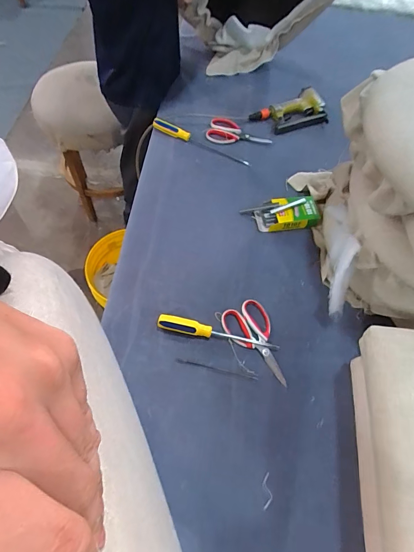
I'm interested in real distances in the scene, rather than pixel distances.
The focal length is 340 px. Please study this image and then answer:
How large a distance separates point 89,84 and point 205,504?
1.511 meters

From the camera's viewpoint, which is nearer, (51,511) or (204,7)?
(51,511)

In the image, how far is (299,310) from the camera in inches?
29.93

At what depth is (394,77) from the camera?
60.5 cm

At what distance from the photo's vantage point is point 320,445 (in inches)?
24.57

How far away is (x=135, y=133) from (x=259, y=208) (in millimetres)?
586

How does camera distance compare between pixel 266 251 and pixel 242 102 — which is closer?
pixel 266 251

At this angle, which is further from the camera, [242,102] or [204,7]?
[242,102]

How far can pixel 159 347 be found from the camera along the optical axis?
2.274 feet

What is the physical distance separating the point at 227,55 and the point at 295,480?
1.282m

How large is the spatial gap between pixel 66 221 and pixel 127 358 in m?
1.299

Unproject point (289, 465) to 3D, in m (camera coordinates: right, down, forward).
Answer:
(0.148, 0.343, 0.612)

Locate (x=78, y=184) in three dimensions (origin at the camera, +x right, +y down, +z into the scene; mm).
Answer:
(-592, -422, 1561)

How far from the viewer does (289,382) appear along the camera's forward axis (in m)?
0.682

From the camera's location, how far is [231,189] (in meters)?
0.949

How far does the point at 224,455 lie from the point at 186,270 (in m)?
0.396

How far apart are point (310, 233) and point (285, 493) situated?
1.839 feet

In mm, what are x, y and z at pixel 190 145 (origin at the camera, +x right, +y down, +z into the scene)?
(-49, -382, 991)

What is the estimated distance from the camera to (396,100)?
586mm

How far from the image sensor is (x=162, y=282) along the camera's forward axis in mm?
772

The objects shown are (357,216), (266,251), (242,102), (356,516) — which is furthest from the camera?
(242,102)

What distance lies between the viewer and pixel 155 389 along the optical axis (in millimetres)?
656

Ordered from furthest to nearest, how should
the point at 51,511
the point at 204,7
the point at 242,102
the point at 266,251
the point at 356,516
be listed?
the point at 242,102
the point at 204,7
the point at 266,251
the point at 356,516
the point at 51,511
